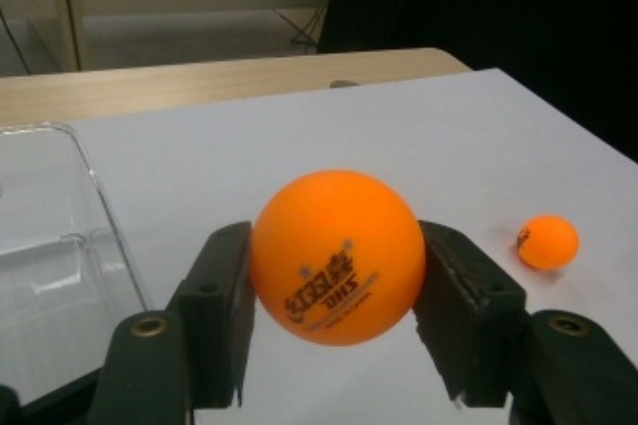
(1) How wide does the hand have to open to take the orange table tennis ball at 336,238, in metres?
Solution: about 0.033 metres
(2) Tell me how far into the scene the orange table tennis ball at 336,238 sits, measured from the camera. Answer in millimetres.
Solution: about 69 millimetres
